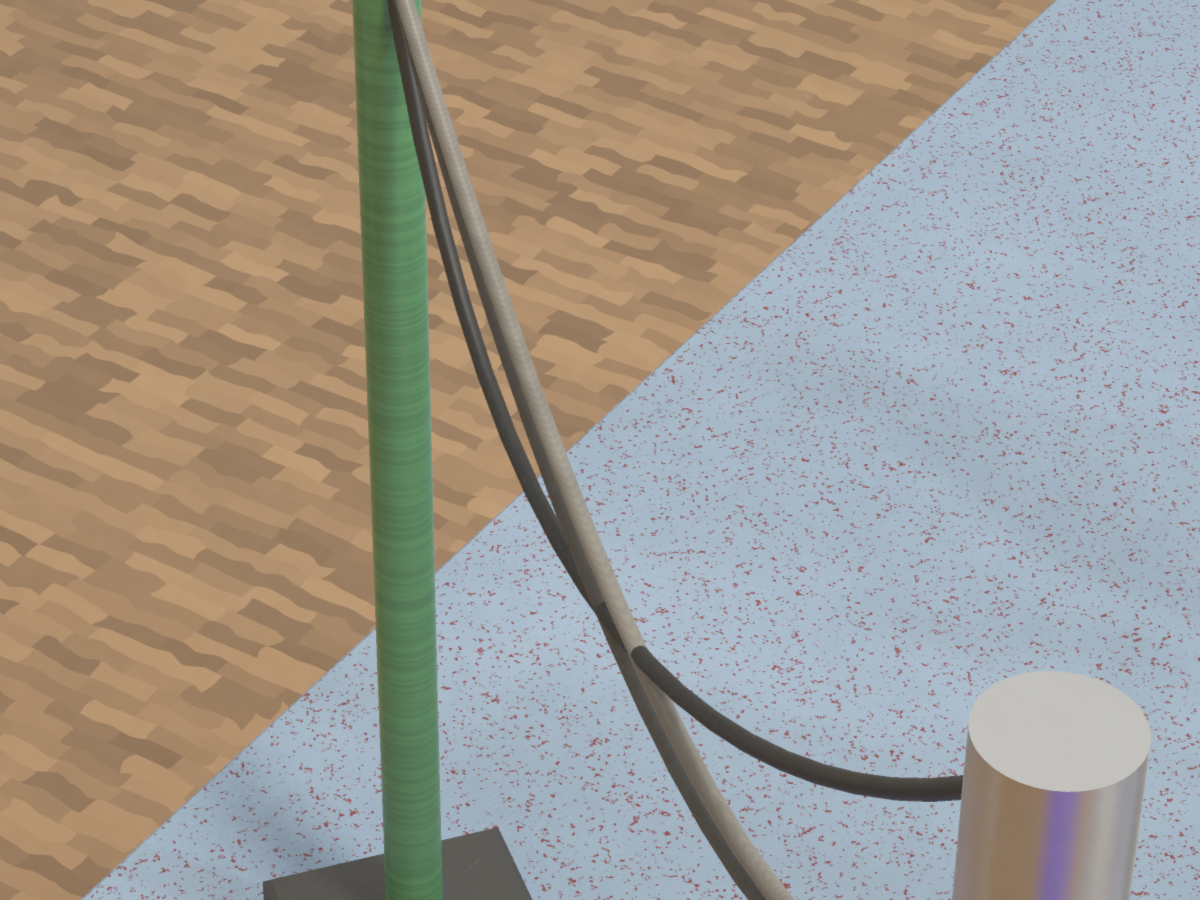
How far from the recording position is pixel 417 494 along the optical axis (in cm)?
86.9

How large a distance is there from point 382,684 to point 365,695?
15.7cm

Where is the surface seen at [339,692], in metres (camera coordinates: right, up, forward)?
(-0.077, -0.072, 1.064)

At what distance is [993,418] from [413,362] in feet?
1.224

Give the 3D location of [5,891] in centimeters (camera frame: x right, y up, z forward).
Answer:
(-38.4, -28.5, 232.2)

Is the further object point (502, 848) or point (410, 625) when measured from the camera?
point (502, 848)

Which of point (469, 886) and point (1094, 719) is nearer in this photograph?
point (1094, 719)

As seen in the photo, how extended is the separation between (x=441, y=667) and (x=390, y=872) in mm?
136

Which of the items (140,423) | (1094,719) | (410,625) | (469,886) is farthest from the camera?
(140,423)

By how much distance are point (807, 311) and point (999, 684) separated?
720 millimetres

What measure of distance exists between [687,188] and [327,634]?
63.8 centimetres

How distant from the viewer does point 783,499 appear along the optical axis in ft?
3.741

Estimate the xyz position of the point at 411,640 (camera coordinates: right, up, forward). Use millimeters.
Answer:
(-47, -47, 895)

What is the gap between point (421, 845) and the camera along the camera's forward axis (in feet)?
3.075

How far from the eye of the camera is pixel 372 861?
985 millimetres

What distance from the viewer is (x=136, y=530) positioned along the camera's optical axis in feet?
8.606

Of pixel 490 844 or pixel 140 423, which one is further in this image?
pixel 140 423

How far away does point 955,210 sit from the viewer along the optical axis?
1275mm

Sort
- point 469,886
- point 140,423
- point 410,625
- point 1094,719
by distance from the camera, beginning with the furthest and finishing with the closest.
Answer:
point 140,423, point 469,886, point 410,625, point 1094,719

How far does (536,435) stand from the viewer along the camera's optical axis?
74.1 cm

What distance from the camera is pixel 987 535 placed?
3.696ft

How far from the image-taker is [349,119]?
307.8 cm

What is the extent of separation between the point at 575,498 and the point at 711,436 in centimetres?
44.7
